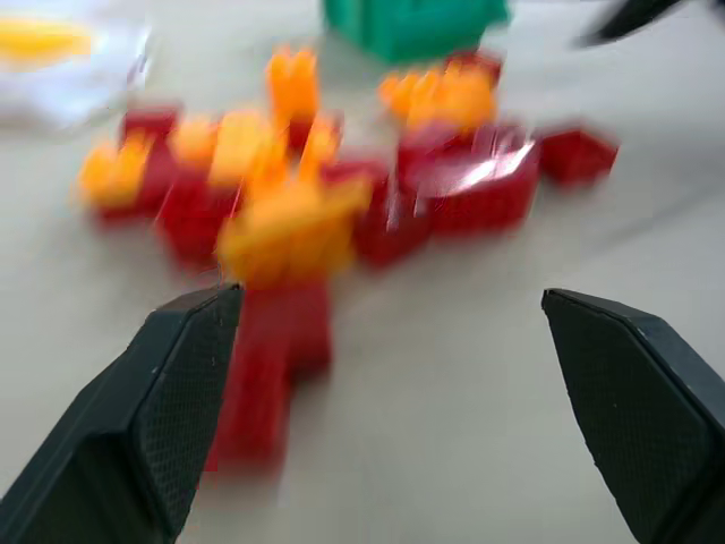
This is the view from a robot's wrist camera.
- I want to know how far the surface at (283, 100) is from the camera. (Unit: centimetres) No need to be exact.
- 27 cm
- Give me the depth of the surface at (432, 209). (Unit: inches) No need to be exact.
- 8 in
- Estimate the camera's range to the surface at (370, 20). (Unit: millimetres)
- 382 mm
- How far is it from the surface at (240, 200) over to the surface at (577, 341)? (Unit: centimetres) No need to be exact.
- 16 cm
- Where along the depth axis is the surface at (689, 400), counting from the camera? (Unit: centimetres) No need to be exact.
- 6 cm
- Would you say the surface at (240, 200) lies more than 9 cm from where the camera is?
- yes
